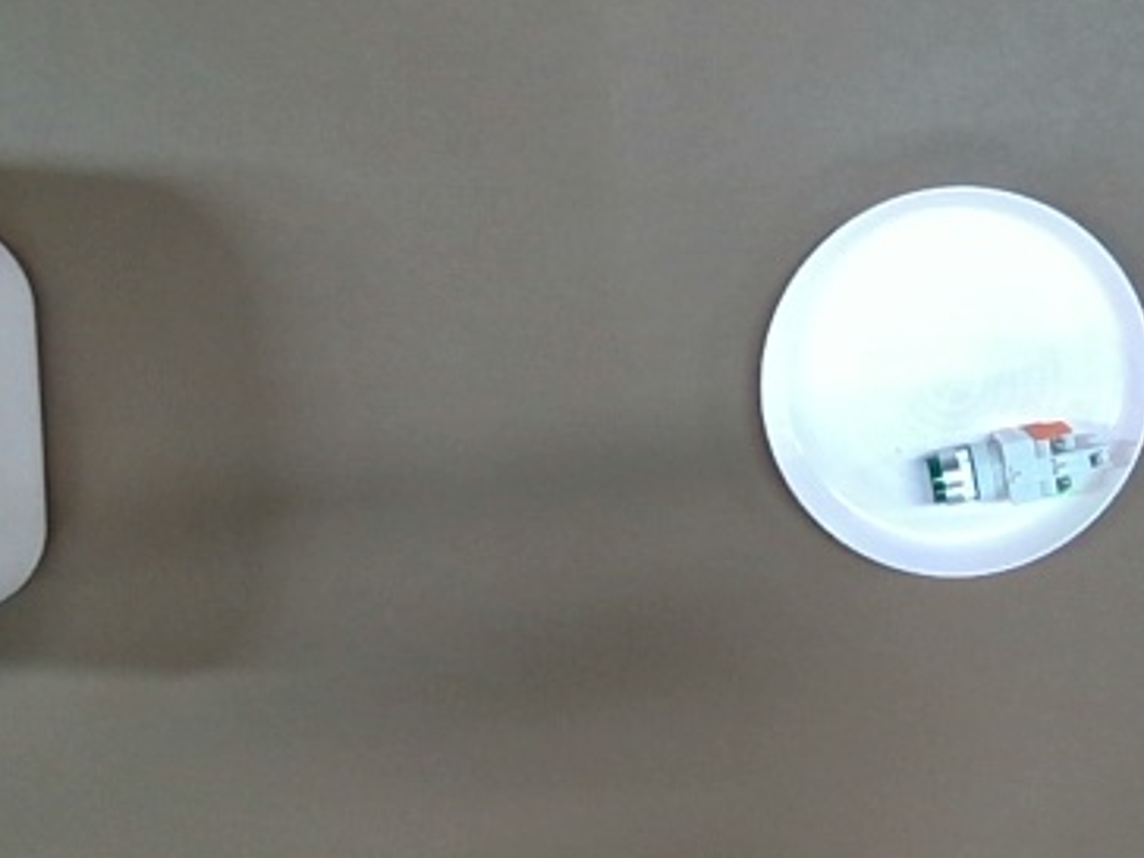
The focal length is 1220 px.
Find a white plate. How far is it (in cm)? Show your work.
Position in the image: (953, 315)
Edges: (819, 520), (1097, 243)
Size in pixels = √((1097 − 819)² + (520 − 243)²) = 392 px
Actual size ≈ 18.5 cm
Distance = focal length × actual size ÷ size in pixels = 1220 × 18.5 ÷ 392 = 57.6 cm
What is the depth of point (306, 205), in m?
0.589
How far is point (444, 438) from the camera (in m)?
0.606
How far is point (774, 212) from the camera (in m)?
0.581
